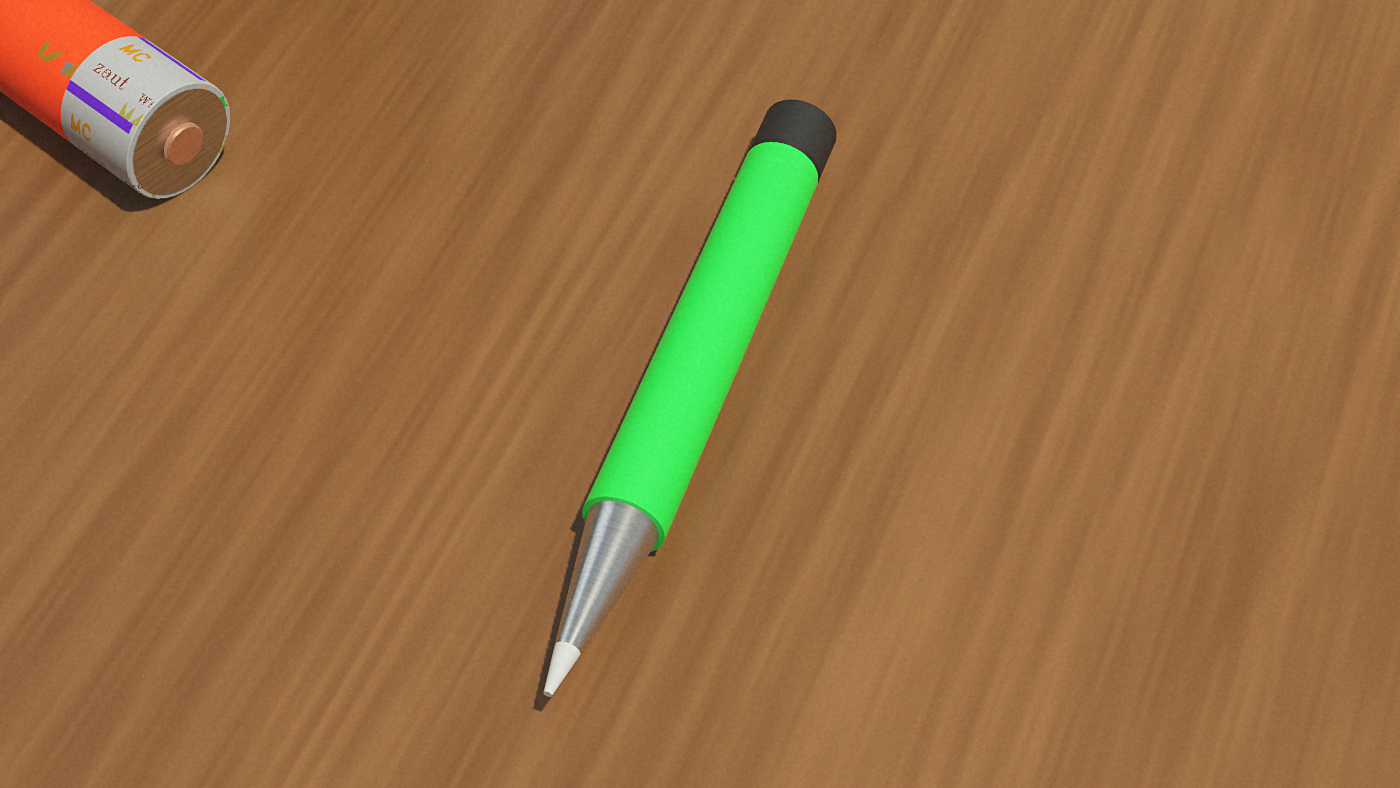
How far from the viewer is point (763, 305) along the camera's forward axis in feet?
1.063

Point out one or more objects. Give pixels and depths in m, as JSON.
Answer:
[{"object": "marker", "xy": [692, 370], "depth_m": 0.309}]

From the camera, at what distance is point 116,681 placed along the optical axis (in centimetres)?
28.9

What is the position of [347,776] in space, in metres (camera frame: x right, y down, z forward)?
(-0.047, 0.051, 0.280)

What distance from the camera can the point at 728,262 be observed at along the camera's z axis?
322 millimetres

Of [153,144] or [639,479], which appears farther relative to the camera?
[153,144]

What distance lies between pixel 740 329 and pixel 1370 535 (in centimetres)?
9.6

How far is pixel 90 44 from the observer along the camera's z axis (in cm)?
33.8

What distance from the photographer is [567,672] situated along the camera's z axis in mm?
283

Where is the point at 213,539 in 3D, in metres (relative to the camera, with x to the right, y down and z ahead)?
(-0.070, 0.021, 0.304)

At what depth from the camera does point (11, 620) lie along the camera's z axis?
0.968 ft

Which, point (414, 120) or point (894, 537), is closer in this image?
point (894, 537)

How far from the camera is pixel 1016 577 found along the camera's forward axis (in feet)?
0.988

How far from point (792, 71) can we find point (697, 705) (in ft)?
0.416

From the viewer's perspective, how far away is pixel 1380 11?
0.377m

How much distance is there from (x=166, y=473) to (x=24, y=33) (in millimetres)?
82
